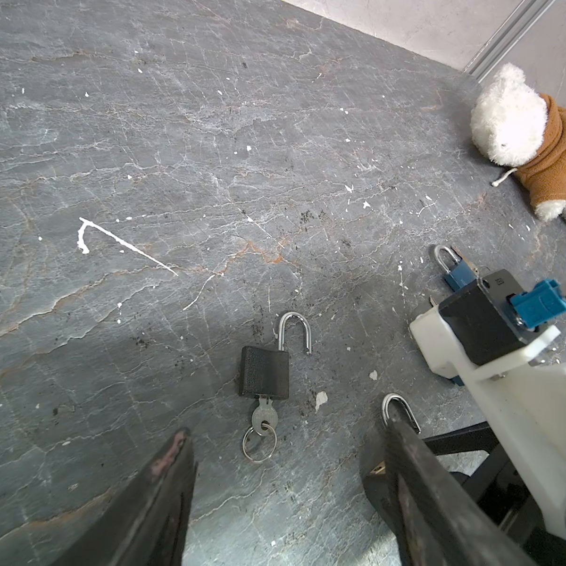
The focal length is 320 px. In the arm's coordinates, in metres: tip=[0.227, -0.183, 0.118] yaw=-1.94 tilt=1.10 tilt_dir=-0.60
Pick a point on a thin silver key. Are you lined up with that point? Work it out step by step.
Thin silver key: pixel (263, 415)
Where the gripper would land if lowered vertically: (213, 471)
Offset right in the picture ≈ 0.027 m
Offset up in the picture ≈ 0.028 m
Picture right, in the arm's axes = (cos(yaw), sin(yaw)) = (cos(-1.94), sin(-1.94)) = (-0.361, -0.933)
Picture up, in the arm's axes = (-sin(yaw), cos(yaw)) = (0.933, -0.361)
Move = offset right × picture right + offset up × picture up = 0.027 × (-0.361, -0.933) + 0.028 × (0.933, -0.361) = (0.016, -0.035) m
New position = tip + move = (0.227, -0.183) + (0.016, -0.035) = (0.243, -0.218) m
Length of the move = √(0.016² + (-0.035)²) = 0.038 m
Lined up (within 0.02 m)? 0.038 ≥ 0.02, so no
